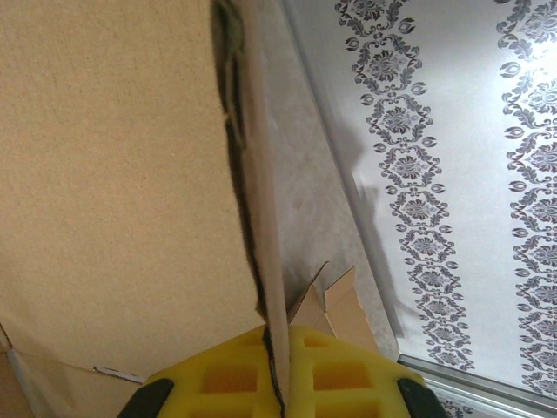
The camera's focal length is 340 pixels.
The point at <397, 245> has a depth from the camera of 48 centimeters.
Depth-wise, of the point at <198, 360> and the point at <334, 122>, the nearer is the point at <198, 360>.
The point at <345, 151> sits 43 centimeters from the camera.
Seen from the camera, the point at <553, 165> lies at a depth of 31 centimeters.
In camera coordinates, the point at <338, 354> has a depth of 7 centimeters.
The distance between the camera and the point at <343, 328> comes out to 42 centimeters.
